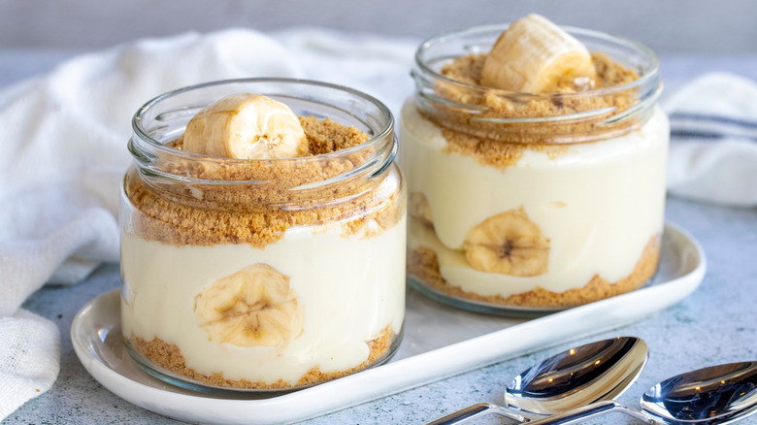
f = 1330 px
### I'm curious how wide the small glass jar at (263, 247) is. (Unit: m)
roughly 0.094m

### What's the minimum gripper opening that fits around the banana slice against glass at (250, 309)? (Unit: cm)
Just about 2.9cm.

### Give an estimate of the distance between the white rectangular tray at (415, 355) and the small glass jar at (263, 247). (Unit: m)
I get 0.067m.

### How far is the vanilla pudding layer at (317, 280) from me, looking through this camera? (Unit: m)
Around 0.362m.

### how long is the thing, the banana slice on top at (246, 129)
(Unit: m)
Maybe 0.033m.

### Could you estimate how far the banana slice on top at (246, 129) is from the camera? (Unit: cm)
Roughly 36.5cm.

